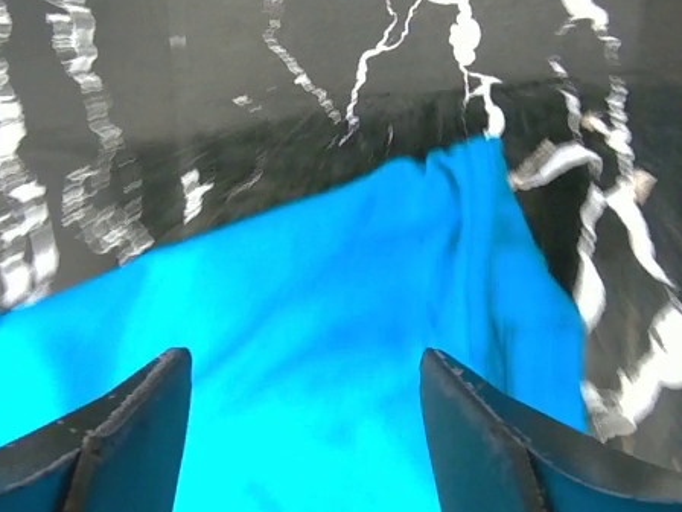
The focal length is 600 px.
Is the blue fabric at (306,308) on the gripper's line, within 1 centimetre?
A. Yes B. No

B.

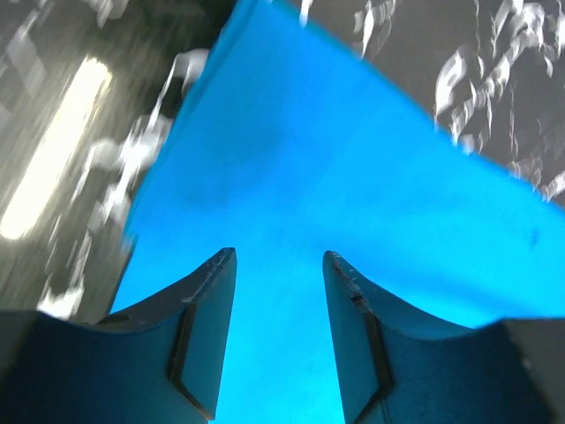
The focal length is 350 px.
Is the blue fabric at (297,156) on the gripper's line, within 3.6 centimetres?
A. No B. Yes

B.

